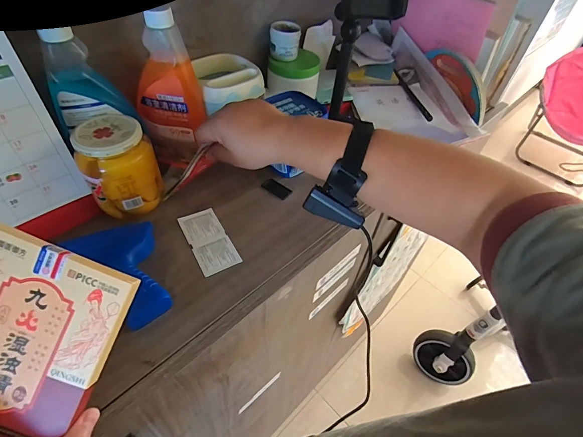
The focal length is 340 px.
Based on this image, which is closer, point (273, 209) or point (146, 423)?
point (146, 423)

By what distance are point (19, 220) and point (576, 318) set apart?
0.505 m

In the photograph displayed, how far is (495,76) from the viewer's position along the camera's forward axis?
0.663 m

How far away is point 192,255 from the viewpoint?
1.372ft

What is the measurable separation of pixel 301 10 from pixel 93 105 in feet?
1.330

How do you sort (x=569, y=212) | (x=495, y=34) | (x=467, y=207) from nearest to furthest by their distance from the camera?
(x=569, y=212), (x=467, y=207), (x=495, y=34)

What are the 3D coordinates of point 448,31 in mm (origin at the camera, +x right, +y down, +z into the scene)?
(282, -336, 611)

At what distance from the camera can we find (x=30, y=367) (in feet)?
0.811

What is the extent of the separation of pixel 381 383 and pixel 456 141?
129.8 cm

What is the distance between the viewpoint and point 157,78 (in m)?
0.426

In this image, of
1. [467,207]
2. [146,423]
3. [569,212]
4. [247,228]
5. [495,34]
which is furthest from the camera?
[495,34]

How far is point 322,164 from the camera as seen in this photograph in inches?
13.81

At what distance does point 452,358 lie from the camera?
127.5 centimetres

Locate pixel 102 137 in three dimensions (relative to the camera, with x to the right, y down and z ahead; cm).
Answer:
(-20.7, -8.9, 37.2)

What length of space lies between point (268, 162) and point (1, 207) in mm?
290

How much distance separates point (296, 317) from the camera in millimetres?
523

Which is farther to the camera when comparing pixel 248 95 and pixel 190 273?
pixel 248 95

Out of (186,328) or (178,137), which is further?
(178,137)

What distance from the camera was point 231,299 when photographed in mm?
384

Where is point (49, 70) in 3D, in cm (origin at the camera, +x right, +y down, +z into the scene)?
(-25.8, -15.8, 36.4)

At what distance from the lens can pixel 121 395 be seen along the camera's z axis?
1.006 feet

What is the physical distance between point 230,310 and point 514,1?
62.3 centimetres

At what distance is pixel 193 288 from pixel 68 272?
0.504 ft
